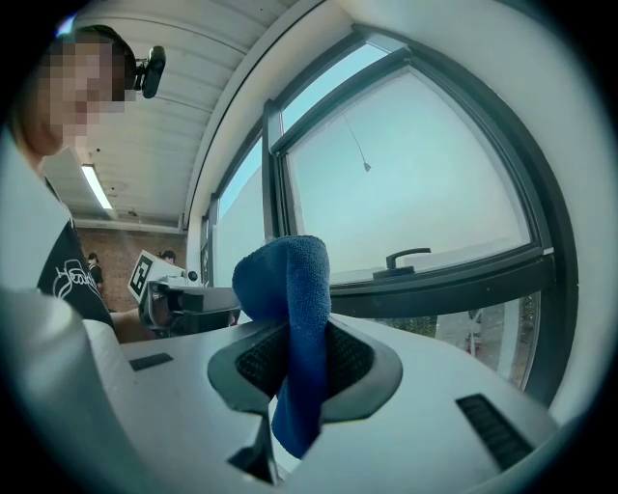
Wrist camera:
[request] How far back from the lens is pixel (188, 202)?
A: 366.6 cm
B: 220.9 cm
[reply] B: 220.9 cm
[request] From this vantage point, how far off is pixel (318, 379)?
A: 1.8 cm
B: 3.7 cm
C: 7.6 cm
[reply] C: 7.6 cm
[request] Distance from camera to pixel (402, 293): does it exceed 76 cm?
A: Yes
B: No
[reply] B: No
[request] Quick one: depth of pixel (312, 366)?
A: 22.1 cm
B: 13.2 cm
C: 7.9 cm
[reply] C: 7.9 cm
